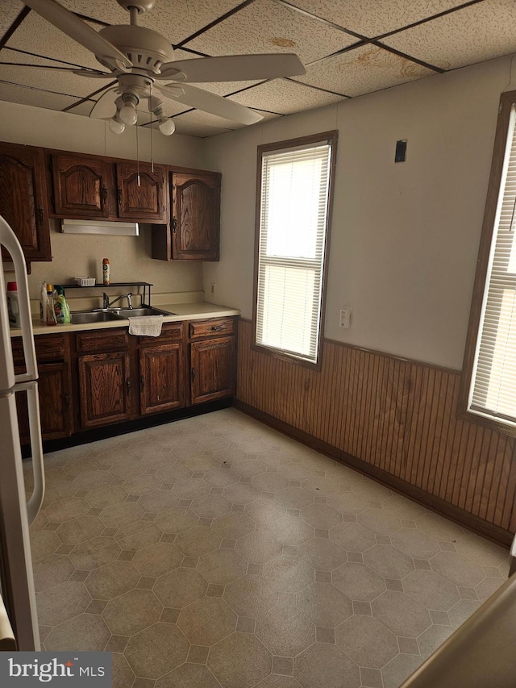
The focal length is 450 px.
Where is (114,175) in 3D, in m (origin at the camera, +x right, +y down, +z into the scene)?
(-1.14, -1.35, 3.58)

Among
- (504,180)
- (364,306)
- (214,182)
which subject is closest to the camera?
(504,180)

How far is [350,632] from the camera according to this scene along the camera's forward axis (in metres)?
1.88

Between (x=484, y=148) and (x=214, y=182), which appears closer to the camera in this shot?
(x=484, y=148)

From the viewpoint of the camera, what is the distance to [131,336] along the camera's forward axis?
3.59m

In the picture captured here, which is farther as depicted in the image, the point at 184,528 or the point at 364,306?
the point at 364,306

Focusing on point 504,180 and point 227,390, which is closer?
point 504,180

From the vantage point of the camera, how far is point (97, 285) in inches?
153

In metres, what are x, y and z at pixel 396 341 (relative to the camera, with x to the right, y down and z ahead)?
(0.89, -0.02, 2.89)

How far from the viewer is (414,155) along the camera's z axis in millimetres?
2670

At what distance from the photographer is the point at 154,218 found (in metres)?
3.85

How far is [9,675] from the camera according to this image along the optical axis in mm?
833

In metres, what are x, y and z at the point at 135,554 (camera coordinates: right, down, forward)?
(-0.63, 1.08, 2.31)

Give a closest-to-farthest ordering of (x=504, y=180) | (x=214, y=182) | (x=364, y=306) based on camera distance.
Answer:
(x=504, y=180) → (x=364, y=306) → (x=214, y=182)

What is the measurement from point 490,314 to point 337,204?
1291 millimetres

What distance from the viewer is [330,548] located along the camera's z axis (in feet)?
7.88

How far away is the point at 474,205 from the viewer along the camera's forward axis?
242 centimetres

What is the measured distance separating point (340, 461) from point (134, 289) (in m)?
2.41

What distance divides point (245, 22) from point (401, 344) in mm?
1931

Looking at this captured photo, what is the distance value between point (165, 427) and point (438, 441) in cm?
222

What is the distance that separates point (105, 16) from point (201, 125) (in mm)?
1969

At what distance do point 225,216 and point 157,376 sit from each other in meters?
1.61

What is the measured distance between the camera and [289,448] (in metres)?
3.55
